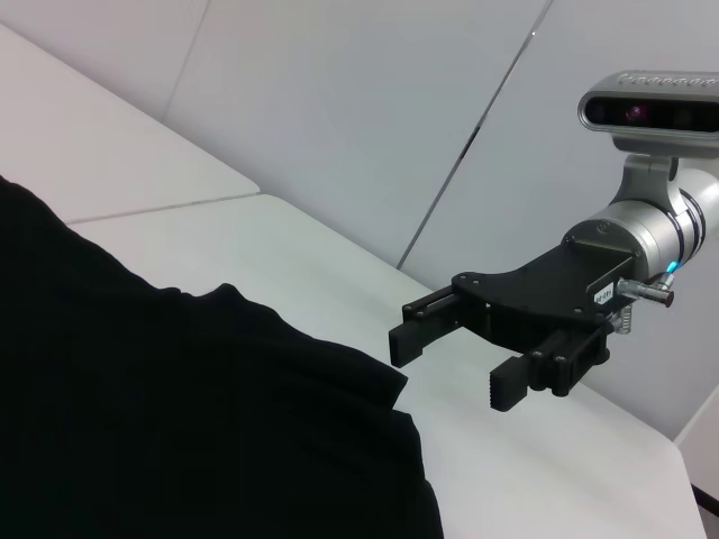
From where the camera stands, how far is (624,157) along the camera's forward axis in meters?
0.791

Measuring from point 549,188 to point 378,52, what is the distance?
0.268m

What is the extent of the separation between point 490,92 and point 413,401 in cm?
42.3

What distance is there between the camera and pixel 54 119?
2.455 ft

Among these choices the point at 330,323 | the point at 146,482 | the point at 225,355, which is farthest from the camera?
the point at 330,323

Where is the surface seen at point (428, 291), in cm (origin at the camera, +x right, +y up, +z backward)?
(9.7, -2.2, -86.3)

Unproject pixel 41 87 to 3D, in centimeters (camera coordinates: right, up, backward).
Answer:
(-37.0, 22.3, -82.3)

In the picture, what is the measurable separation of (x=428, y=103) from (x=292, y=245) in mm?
250

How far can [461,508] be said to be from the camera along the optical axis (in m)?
0.467

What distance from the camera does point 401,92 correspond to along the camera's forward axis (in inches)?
33.52

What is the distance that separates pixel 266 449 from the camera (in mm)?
407

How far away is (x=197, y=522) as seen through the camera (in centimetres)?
33.3

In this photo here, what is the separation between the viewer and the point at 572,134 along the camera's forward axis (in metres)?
0.805

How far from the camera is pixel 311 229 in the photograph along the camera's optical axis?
2.803 ft

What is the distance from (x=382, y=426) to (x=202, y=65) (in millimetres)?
626

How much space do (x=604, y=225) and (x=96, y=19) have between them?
80.1 cm

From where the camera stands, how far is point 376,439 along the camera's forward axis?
0.467m

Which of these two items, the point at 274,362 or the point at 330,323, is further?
the point at 330,323

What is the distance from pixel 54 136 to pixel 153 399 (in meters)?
0.417

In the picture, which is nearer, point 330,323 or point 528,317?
point 528,317

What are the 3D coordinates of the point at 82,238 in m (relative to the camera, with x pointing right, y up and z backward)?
(-0.209, 0.028, -0.536)

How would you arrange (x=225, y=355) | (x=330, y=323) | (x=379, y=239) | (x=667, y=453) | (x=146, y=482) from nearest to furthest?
1. (x=146, y=482)
2. (x=225, y=355)
3. (x=330, y=323)
4. (x=667, y=453)
5. (x=379, y=239)

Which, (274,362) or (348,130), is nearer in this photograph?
(274,362)
